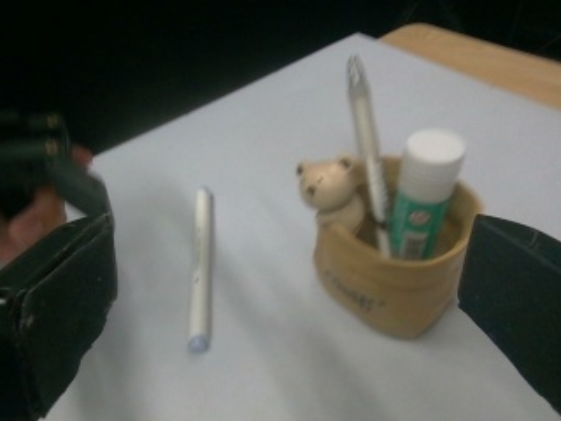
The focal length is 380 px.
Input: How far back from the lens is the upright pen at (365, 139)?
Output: 207 mm
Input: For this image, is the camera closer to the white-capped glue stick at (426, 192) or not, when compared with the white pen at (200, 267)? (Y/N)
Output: Y
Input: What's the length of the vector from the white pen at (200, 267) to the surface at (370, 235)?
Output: 124 mm
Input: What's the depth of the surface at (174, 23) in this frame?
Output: 637 mm
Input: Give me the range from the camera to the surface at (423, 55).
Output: 475 mm
